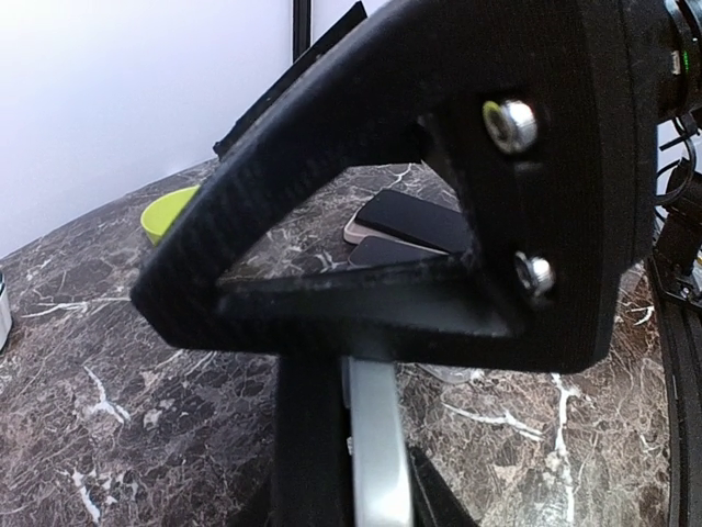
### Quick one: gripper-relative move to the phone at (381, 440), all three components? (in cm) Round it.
right by 0 cm, up by 4 cm and back by 2 cm

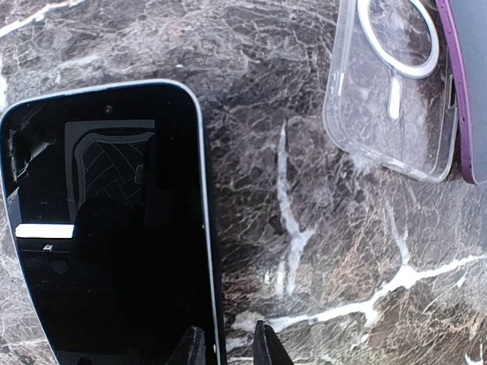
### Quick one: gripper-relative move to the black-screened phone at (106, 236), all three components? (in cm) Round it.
left by 5 cm, up by 3 cm and forward by 2 cm

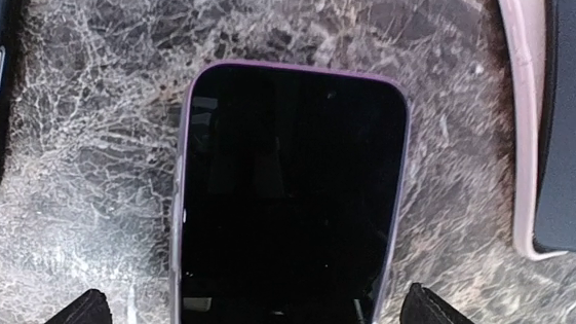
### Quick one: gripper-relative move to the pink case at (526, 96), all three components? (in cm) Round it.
right by 11 cm, up by 5 cm and forward by 5 cm

